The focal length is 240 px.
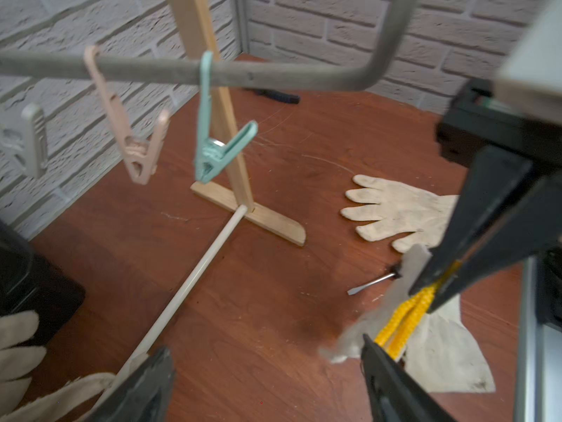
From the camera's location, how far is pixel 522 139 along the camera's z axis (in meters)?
0.119

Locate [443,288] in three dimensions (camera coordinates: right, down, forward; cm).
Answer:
(9.0, 4.1, 13.5)

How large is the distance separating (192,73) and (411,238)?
0.381 metres

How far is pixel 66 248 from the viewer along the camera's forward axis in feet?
1.235

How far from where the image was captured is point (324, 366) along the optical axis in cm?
30.0

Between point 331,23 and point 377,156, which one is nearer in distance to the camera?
point 377,156

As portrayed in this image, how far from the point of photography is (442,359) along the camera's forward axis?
0.994 ft

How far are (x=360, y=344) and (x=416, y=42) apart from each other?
22.46 inches

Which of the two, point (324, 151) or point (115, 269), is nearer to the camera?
point (115, 269)

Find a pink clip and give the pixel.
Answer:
(127, 146)

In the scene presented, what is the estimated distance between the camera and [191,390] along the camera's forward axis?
28.4cm

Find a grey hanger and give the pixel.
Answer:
(156, 71)

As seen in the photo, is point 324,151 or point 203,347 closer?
point 203,347

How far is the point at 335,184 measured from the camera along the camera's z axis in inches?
17.72

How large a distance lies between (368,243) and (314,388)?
0.211m

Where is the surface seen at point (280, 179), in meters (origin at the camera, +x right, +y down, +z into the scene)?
(-0.002, -0.054, 0.454)

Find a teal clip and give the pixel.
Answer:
[216,154]

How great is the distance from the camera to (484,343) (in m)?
0.322

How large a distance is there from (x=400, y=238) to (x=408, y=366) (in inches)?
6.58

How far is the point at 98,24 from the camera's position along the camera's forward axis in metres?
0.393

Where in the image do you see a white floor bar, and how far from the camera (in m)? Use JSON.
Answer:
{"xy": [193, 277], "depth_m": 0.337}
